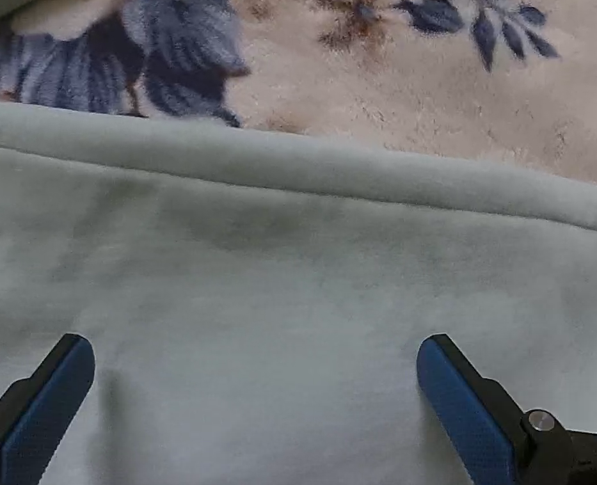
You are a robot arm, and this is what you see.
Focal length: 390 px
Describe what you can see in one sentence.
Two open gripper fingers with blue pads are over a pale grey-green cloth with a stitched edge, and a soft tan fabric with a dark blue floral pattern lies beyond it.

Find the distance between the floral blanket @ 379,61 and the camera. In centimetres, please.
10.6

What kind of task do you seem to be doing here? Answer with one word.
Cloth-handling

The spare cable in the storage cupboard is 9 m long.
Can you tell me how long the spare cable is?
9 m long

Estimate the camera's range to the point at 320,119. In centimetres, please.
10.7

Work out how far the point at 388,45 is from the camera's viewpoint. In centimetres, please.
10.5

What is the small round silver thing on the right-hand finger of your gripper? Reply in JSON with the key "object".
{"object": "screw or bolt head"}

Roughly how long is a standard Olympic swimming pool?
An Olympic swimming pool is 50 metres long.

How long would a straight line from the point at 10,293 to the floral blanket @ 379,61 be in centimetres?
13.8

